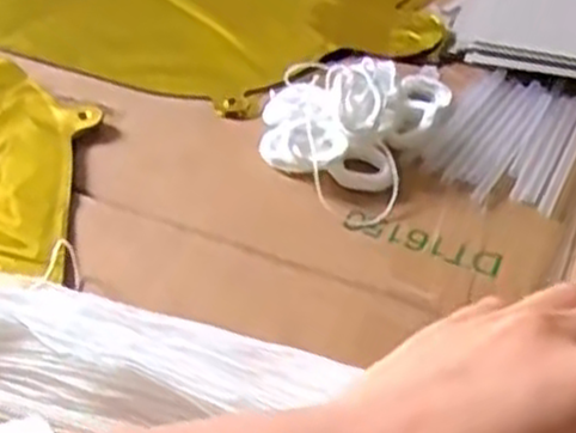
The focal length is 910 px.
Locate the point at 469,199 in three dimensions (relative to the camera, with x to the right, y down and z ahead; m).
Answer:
(0.075, -0.007, 0.386)

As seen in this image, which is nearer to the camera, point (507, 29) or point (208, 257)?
point (208, 257)

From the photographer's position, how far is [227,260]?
0.358 metres

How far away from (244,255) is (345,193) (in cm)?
5.3

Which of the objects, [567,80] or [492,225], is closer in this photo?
[492,225]

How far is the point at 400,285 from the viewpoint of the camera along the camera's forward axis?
352 mm

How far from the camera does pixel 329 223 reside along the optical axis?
1.223 ft

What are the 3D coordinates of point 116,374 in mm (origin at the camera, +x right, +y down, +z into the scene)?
(-53, 49, 278)

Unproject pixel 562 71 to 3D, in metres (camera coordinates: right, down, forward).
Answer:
(0.134, -0.071, 0.459)

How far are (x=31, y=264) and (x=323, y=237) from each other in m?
0.115

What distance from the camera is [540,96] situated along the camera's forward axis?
0.443 metres

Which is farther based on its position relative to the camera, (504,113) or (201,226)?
(504,113)

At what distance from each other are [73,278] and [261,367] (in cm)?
9.0

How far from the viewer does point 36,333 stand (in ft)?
0.945

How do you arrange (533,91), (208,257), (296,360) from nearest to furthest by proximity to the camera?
(296,360) < (208,257) < (533,91)

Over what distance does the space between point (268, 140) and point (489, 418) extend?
0.212m

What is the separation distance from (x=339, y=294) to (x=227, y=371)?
72mm

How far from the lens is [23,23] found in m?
0.486

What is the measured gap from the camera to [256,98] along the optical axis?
0.436 meters

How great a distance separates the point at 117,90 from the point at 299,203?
0.408 ft

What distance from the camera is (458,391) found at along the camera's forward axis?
21.1cm

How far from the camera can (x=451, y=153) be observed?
1.330 ft

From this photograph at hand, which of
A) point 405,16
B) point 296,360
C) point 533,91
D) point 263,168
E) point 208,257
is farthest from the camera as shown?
point 405,16
